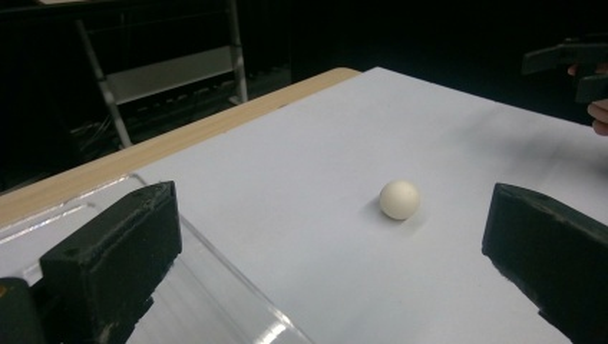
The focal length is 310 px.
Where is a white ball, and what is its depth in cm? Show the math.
Position in the image: (399, 195)
Endpoints: (380, 199), (419, 199)
Size in pixels = 419 - 380 = 39 px
True size ≈ 3.8 cm
Depth = focal length × true size / size in pixels = 310 × 3.8 / 39 = 30.2 cm
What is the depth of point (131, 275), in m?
0.07
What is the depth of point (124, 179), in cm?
38.5
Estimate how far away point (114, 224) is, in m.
0.07
